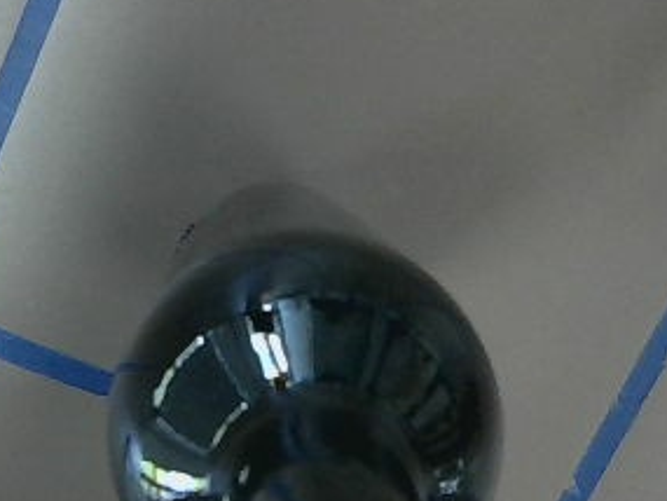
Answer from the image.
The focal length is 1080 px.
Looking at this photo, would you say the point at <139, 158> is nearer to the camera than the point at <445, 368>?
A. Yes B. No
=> B.
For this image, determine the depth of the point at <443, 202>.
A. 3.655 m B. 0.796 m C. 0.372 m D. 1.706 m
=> C.
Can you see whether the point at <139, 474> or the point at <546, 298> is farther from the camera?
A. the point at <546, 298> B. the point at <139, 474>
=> A.
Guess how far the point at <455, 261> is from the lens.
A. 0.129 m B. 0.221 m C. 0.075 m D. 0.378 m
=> D.
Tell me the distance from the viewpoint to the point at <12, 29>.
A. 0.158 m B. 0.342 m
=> B.
